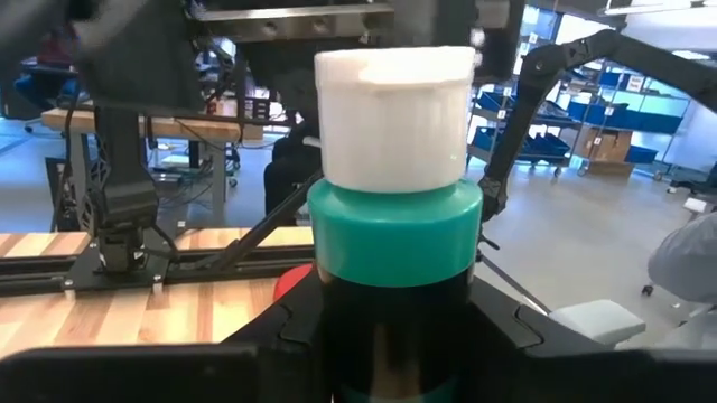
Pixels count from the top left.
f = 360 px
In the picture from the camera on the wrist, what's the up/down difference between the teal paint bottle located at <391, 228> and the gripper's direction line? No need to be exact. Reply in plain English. Just 3cm up.
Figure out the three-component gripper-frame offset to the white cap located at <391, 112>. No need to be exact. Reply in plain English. 1cm to the left, 5cm up and 4cm back in the gripper frame.
